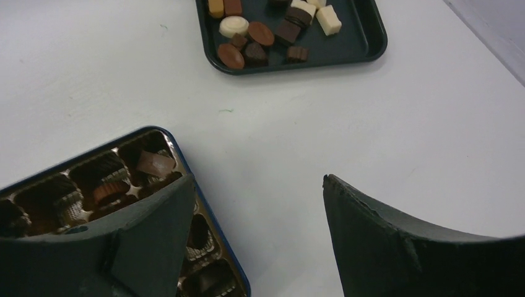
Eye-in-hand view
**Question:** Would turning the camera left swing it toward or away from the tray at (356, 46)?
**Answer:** away from

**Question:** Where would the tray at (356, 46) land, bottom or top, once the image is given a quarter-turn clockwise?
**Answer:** bottom

